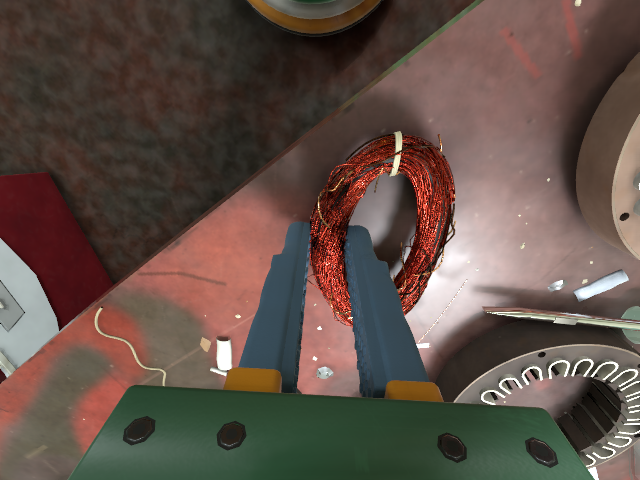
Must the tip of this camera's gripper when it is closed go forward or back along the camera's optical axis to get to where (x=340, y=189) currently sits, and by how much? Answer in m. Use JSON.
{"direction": "back", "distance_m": 0.024}

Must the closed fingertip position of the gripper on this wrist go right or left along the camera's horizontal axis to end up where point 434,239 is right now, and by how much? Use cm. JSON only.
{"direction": "right", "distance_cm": 5.3}

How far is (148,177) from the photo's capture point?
940mm

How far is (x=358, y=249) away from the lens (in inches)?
5.49

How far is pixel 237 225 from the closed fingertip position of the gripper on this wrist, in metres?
0.06

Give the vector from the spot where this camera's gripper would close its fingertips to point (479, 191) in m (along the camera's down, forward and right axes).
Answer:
(-0.026, 0.006, 0.084)

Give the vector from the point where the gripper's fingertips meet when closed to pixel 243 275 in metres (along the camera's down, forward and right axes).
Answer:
(0.024, 0.032, -0.053)

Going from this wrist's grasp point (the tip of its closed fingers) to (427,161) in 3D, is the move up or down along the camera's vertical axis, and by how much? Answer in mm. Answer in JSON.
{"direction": "up", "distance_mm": 34}

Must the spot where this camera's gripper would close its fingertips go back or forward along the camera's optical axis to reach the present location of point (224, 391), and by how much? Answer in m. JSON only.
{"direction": "back", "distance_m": 0.109}

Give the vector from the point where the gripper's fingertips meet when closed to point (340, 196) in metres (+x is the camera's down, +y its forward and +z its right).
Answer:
(-0.020, -0.019, 0.006)

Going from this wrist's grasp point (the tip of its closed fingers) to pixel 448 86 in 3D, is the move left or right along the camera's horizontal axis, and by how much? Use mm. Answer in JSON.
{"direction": "right", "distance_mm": 58}

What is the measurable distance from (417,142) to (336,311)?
0.322 ft

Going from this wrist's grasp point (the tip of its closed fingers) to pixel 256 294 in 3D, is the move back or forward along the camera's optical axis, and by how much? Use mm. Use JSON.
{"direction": "forward", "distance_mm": 39}

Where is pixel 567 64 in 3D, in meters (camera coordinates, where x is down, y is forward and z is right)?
(-0.082, 0.146, 0.116)

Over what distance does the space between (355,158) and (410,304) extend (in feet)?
0.28

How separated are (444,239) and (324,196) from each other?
0.07m

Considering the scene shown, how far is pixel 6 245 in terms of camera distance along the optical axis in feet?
2.52

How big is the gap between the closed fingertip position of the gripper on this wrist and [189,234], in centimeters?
8.5

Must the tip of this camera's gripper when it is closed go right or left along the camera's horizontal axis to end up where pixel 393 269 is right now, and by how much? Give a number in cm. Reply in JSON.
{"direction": "right", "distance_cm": 4.2}

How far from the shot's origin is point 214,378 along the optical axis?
242 mm
